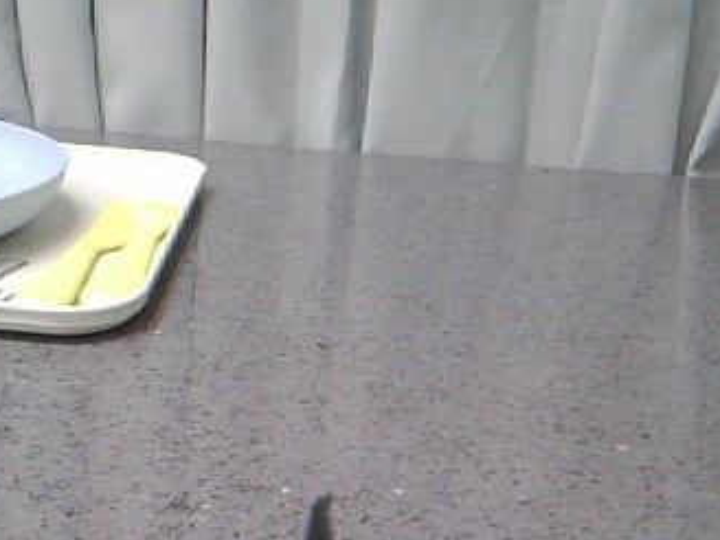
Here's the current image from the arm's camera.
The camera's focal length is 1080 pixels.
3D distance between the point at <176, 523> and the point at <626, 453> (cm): 15.7
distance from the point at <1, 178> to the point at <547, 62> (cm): 37.8
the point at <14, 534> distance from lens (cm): 28.5
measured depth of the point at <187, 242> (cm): 54.7
